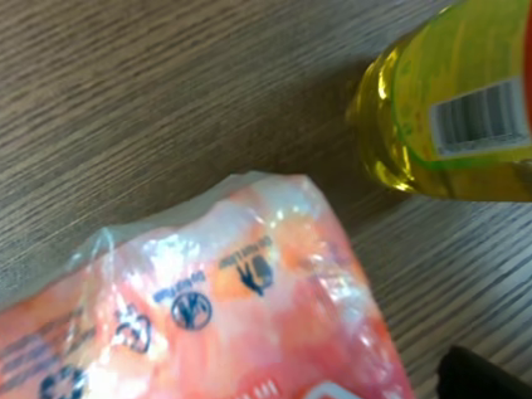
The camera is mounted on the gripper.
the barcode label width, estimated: 0.016 meters
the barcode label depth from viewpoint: 0.105 meters
